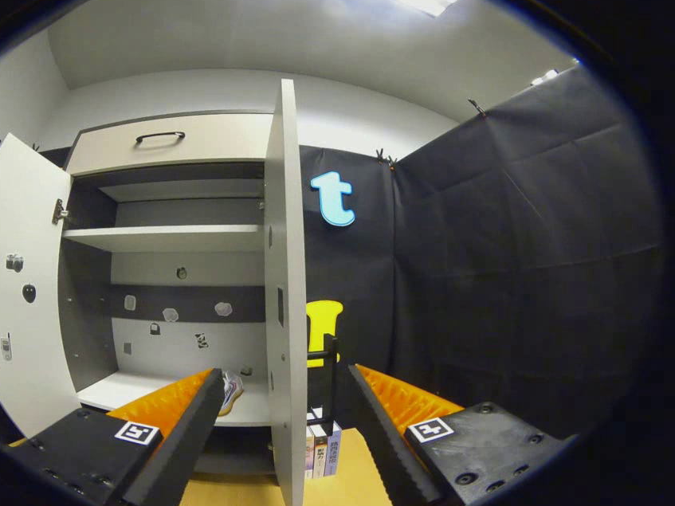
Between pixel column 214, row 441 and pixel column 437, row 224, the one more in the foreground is pixel column 214, row 441.
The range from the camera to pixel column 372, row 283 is 1137 mm.
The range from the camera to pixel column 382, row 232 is 1196 mm.
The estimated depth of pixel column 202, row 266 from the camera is 652 mm.
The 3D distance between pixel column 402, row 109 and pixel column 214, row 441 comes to 2538 mm.
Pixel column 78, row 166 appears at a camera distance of 307 mm.
